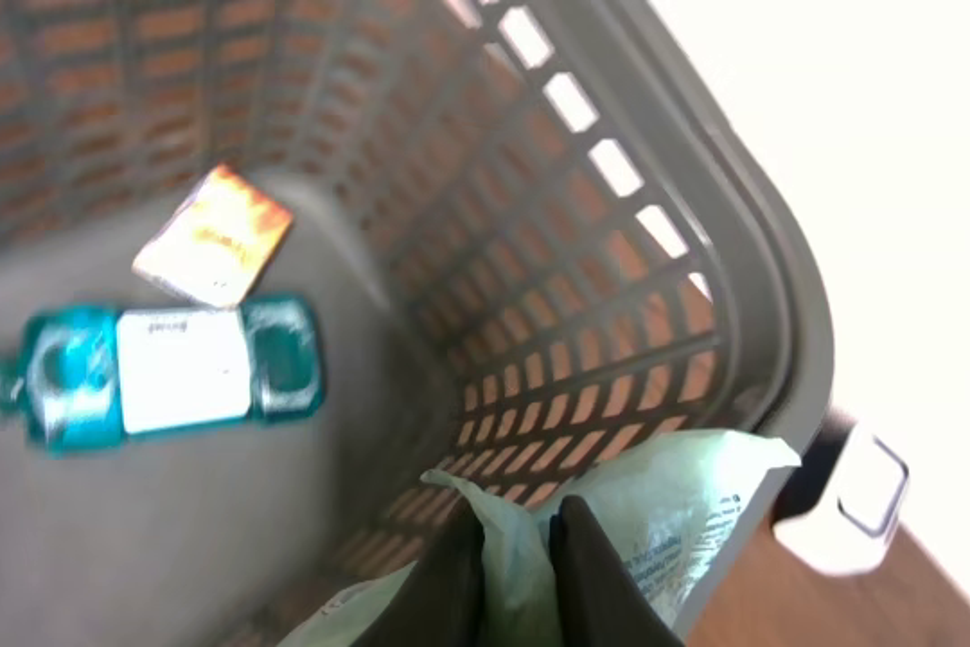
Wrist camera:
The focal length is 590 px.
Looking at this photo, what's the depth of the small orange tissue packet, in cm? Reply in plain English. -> The camera is 33.8 cm from the small orange tissue packet.
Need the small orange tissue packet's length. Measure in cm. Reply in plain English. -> 8.0 cm end to end.
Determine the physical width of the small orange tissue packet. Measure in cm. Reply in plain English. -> Around 5.7 cm, I'd say.
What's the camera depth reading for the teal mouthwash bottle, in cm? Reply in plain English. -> 28.8 cm or so.
